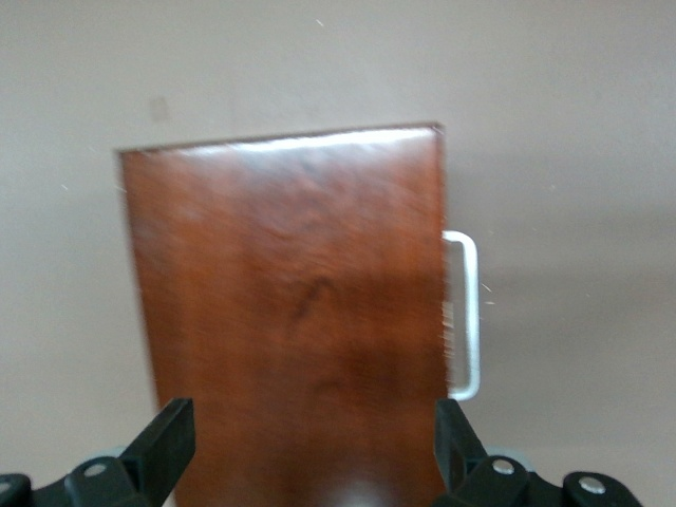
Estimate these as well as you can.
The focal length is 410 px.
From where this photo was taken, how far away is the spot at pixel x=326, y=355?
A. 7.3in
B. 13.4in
B
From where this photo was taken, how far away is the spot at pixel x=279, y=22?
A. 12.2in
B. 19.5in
B
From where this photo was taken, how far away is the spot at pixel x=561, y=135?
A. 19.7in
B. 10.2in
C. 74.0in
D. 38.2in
A
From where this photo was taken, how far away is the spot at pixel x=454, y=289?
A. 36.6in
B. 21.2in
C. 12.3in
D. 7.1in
B
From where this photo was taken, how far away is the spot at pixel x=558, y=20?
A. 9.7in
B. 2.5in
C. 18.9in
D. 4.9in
C
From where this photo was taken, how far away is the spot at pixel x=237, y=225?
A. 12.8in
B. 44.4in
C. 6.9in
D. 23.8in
A
